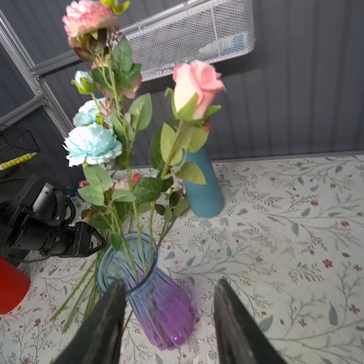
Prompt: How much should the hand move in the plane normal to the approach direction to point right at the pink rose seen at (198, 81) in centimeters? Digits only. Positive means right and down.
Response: [3.1, -6.4]

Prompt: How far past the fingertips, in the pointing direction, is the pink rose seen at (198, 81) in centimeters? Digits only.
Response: 16.6

